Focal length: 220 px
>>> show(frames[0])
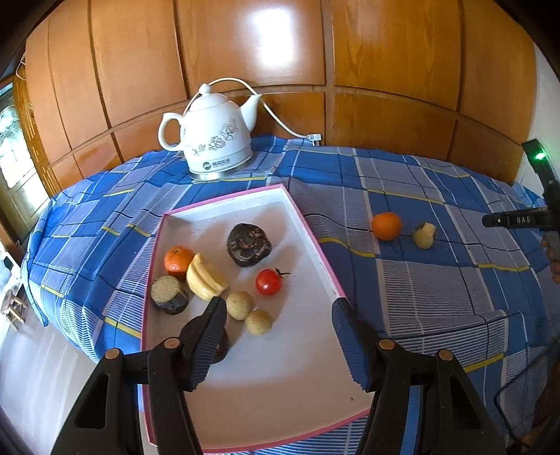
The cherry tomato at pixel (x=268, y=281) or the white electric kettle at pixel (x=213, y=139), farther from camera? The white electric kettle is farther.
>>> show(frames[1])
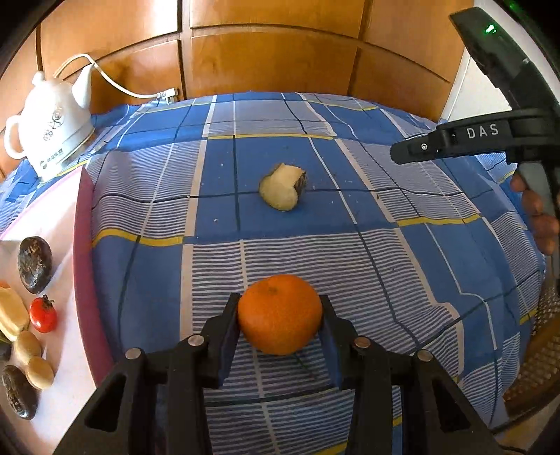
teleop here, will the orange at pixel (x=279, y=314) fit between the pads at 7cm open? Yes.
